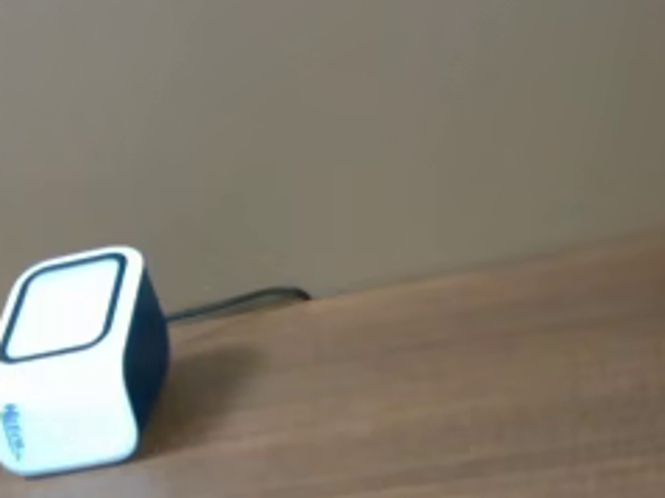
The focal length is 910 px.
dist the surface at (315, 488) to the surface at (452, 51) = 0.291 m
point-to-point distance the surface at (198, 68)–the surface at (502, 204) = 0.220 m
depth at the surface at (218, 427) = 0.520 m
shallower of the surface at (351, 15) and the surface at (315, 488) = the surface at (315, 488)
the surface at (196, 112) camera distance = 0.611 m
